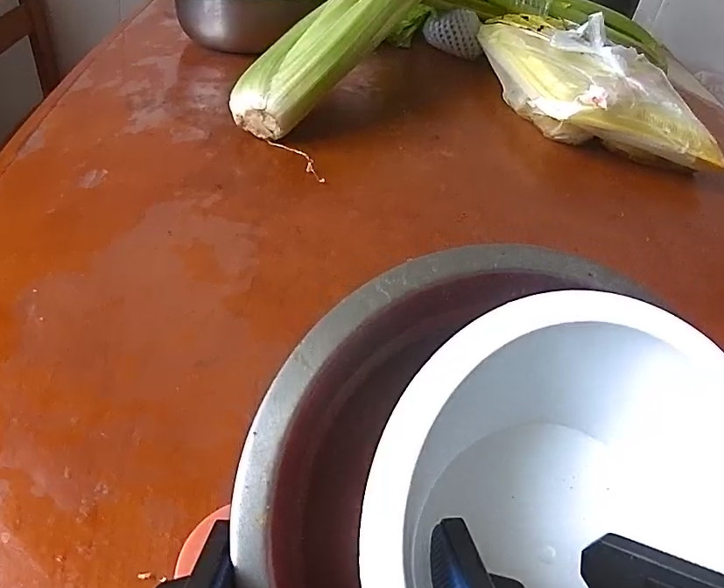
- Range to the surface at column 551, row 287, in cm?
- 13.8 centimeters
- Straight-line distance, the surface at column 354, row 75 to the surface at column 87, row 316, in cm?
- 29.6 centimeters
- is the surface at column 313, row 192 nearer to camera compared to the surface at column 633, row 360
- nope
